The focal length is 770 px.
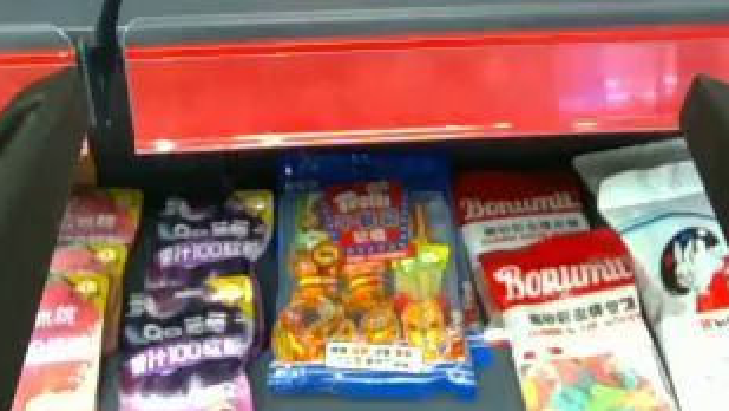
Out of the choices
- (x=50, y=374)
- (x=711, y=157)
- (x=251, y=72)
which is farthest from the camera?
(x=50, y=374)

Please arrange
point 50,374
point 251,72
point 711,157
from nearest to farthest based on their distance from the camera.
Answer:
1. point 711,157
2. point 251,72
3. point 50,374

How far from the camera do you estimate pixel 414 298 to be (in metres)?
0.648

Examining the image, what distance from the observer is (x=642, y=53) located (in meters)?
0.287

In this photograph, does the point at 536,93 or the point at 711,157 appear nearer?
the point at 711,157

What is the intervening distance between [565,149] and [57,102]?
71.0 centimetres

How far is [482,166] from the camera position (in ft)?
2.570

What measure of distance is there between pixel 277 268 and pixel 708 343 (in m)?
0.359

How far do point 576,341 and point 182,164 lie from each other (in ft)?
1.261

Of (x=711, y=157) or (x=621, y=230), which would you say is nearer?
(x=711, y=157)

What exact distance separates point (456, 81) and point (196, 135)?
0.099m

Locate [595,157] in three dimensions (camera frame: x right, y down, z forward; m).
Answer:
(0.222, -0.047, 0.756)

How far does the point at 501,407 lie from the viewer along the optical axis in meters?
0.626

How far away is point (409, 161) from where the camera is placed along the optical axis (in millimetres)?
736

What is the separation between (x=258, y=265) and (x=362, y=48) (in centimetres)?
43.1

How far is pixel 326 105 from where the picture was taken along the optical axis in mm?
287

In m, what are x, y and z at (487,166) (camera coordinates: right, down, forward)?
(0.122, -0.040, 0.785)

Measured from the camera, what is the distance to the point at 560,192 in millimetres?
741

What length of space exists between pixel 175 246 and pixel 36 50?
431 millimetres

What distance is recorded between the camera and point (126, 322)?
656 mm

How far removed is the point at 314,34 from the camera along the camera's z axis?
27.8cm

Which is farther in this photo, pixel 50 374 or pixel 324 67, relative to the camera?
pixel 50 374

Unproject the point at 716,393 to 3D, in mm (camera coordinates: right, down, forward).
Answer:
(275, 146, 635)
